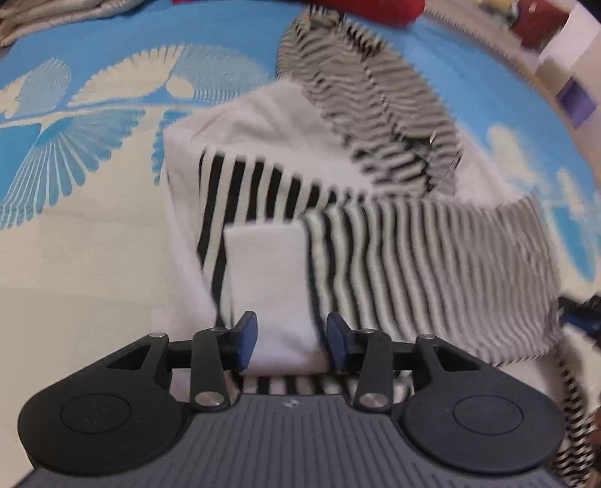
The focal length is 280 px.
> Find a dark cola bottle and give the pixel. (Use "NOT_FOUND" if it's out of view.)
NOT_FOUND
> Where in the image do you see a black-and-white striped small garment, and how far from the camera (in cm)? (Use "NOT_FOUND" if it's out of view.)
(x=375, y=225), 18.8 centimeters
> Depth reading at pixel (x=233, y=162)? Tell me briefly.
21.0 centimeters from the camera.
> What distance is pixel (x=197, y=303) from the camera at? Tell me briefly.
Its depth is about 16.4 centimeters.
